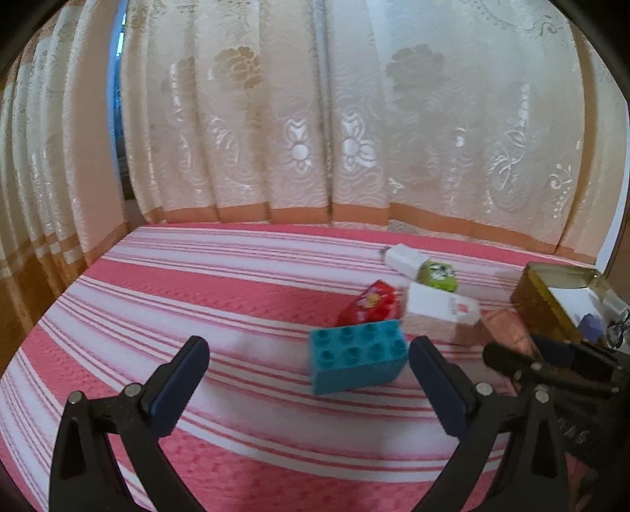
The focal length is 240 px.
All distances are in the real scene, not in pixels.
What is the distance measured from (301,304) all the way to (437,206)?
26.8 cm

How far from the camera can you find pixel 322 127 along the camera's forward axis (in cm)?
28.2

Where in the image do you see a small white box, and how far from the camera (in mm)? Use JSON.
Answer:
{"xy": [406, 258], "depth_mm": 262}

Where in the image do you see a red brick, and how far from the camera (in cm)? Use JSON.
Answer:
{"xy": [372, 303], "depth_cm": 18.5}

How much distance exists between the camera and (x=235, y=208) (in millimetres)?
379

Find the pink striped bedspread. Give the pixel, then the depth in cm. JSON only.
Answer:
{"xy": [197, 284], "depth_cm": 25.7}

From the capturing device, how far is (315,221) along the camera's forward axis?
1.222 feet

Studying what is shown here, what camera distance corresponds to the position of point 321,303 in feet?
0.763

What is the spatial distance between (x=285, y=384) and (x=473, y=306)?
18.0cm

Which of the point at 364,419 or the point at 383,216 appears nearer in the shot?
the point at 364,419

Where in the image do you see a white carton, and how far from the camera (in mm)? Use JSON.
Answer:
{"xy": [441, 307], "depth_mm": 186}

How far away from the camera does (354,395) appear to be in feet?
0.495

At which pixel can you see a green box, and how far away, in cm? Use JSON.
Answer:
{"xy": [437, 276], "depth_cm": 21.6}

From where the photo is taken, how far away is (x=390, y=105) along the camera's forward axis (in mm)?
280

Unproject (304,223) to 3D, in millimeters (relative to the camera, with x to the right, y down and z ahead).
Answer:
(-6, -72, 377)

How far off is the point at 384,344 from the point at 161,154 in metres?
0.420

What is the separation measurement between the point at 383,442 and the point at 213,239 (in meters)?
0.336

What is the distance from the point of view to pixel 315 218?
369 millimetres

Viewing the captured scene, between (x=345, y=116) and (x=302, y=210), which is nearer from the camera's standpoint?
(x=345, y=116)

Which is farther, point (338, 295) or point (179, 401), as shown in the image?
point (338, 295)

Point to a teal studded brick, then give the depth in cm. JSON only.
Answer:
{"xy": [358, 355], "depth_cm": 13.7}

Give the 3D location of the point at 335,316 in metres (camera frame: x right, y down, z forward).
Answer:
(0.025, 0.044, 0.217)

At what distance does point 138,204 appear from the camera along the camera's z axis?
0.391 m
